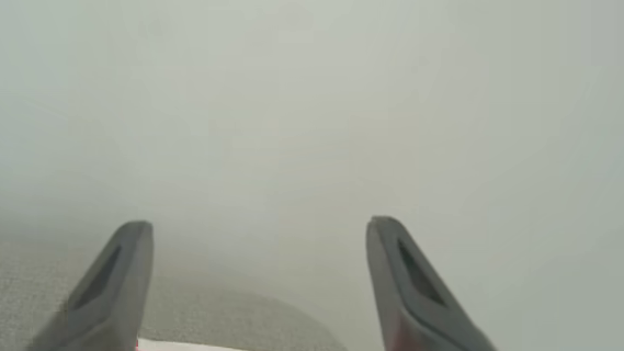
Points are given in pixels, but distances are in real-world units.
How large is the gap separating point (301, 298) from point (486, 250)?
212mm

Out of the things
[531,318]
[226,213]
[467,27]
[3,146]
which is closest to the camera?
[3,146]

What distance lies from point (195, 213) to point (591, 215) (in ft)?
1.408

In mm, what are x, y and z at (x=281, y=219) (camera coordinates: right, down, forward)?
(-29, 41, 503)

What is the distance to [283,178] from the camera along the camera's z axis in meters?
0.473

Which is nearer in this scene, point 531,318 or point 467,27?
point 467,27

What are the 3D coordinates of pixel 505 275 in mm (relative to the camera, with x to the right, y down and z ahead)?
(223, 117, 639)

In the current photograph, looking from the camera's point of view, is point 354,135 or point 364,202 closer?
point 354,135

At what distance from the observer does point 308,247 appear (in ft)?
1.755

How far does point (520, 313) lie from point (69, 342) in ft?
2.271

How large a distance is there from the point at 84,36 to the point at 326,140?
0.676ft

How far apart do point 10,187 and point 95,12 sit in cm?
16.4

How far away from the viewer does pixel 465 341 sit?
0.078 meters

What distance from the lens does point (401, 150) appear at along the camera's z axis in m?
0.489

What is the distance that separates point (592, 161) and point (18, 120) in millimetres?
528

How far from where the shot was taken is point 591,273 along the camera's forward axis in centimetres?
66.3

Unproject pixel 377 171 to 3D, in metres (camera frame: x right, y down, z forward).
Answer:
(0.059, -0.004, 0.496)

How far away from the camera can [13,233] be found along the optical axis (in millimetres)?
438

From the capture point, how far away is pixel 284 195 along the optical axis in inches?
19.08

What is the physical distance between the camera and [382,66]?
0.429m

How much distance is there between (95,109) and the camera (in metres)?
0.388

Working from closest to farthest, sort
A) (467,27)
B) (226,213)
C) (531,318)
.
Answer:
(467,27), (226,213), (531,318)
